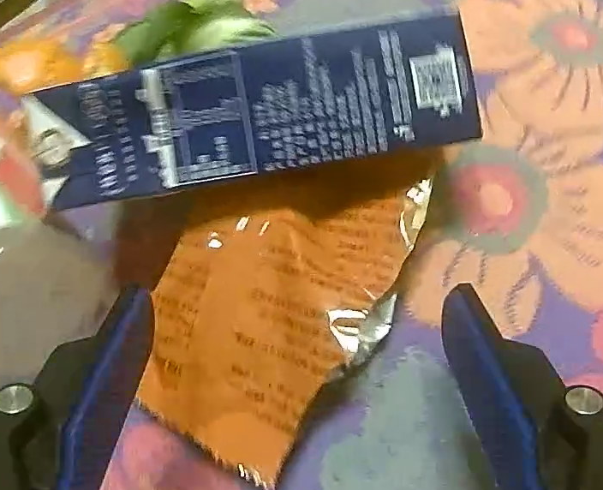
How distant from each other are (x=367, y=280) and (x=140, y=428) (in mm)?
88

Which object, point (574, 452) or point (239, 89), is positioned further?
point (239, 89)

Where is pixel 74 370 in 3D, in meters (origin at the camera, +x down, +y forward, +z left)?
(0.023, 0.086, 0.040)

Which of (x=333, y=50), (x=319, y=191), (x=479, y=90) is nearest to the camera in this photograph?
(x=333, y=50)

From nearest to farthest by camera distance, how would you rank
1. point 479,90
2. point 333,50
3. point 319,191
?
point 333,50
point 319,191
point 479,90

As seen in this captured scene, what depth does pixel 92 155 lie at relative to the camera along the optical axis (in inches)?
5.74

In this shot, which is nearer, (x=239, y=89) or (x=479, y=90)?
(x=239, y=89)

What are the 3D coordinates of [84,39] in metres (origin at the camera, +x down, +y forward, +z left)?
(-0.134, 0.315, 0.148)

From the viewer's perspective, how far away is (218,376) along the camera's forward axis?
145mm

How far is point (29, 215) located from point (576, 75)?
0.21m

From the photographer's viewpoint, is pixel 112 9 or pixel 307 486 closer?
pixel 307 486

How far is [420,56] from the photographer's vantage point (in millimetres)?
134

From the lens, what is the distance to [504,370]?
88 mm

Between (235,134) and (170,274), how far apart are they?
0.05 meters

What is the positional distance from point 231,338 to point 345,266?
0.04m

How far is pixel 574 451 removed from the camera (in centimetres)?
7.2

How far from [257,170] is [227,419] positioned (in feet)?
0.23

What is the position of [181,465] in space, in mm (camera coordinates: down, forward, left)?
(68, 149, 36)

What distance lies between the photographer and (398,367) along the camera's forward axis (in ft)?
0.49

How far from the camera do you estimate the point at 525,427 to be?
0.249 feet

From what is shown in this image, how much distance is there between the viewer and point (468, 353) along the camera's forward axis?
102mm

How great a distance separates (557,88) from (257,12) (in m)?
0.17

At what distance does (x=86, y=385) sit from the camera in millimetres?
83
